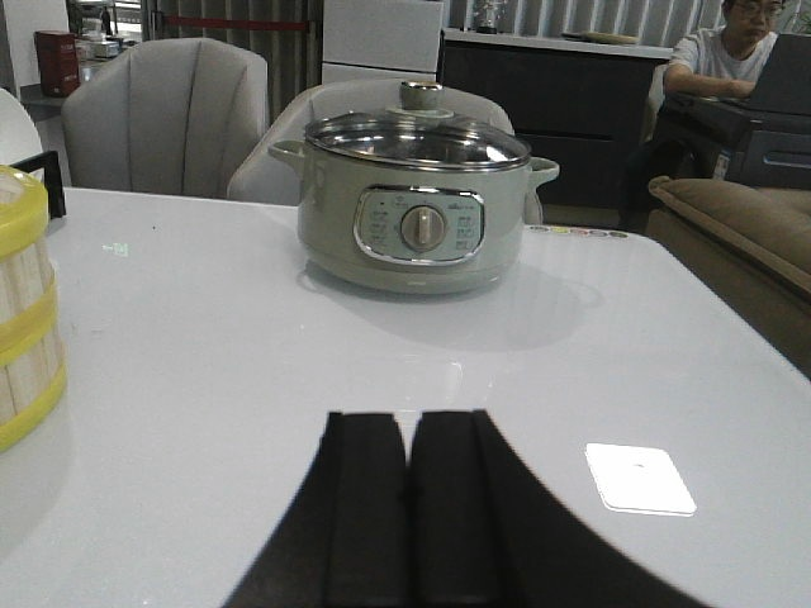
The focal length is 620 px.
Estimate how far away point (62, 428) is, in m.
0.404
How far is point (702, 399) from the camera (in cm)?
50.2
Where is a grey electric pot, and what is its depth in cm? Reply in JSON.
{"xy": [415, 193], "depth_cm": 56.0}
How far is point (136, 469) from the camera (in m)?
0.375
